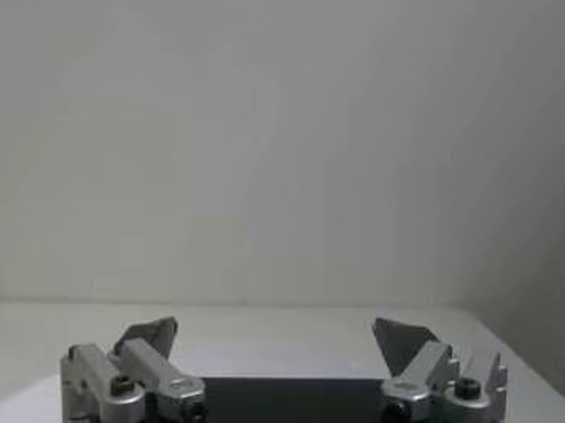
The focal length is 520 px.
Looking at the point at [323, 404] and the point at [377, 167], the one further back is the point at [377, 167].
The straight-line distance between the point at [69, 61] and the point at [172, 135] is 15 cm.
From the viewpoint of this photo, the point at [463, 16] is 60 cm away.
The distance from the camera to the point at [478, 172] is 63 cm.
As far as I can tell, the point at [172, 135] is 61 cm from the camera.
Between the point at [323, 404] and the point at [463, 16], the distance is 56 cm.
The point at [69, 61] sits 60 cm from the camera.
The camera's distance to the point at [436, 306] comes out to 65 cm.
